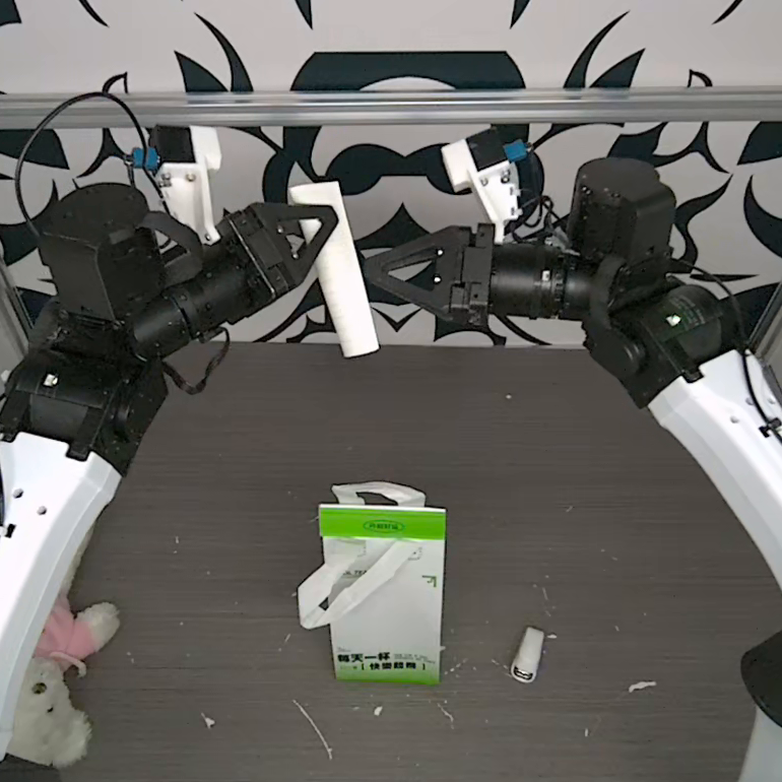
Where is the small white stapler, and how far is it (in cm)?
(526, 663), 87.8 cm
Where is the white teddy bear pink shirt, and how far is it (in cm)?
(51, 720), 79.9 cm
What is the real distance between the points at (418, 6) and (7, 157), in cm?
55.9
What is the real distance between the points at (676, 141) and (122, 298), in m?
0.82
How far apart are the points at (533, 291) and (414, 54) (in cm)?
47.8
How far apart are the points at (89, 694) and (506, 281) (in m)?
0.67
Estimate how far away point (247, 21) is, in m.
0.88
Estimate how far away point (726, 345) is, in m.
0.52
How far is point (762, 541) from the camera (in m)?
0.51
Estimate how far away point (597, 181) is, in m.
0.52
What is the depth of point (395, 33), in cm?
89.2
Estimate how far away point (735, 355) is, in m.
0.52
